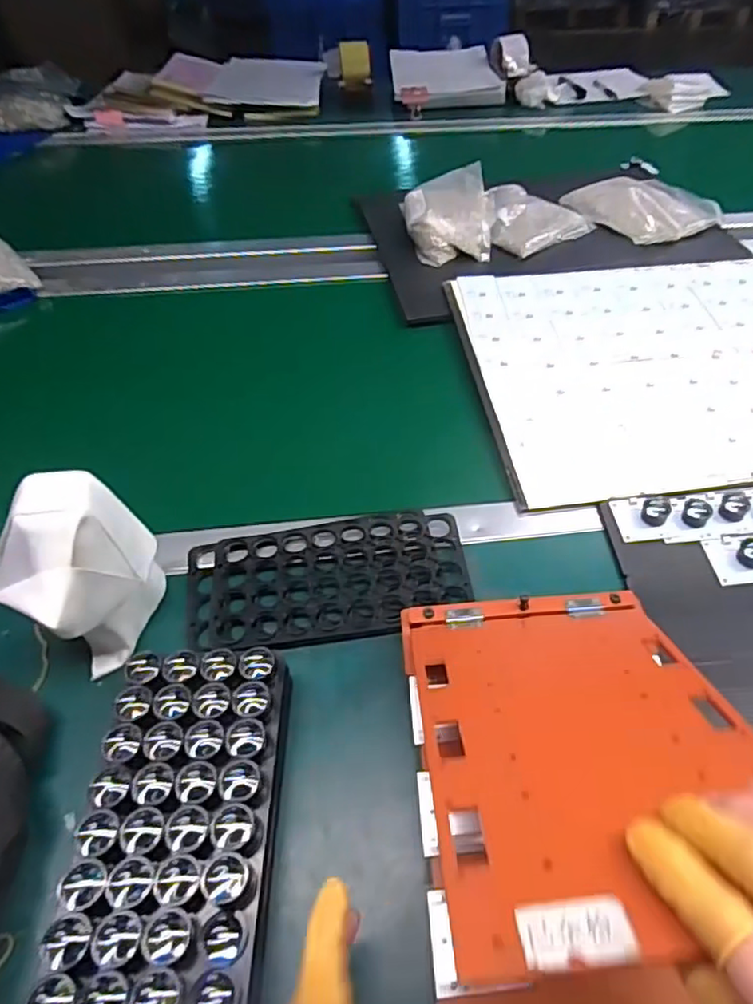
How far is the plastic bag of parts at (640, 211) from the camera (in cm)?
89.4
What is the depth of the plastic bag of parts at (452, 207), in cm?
84.1
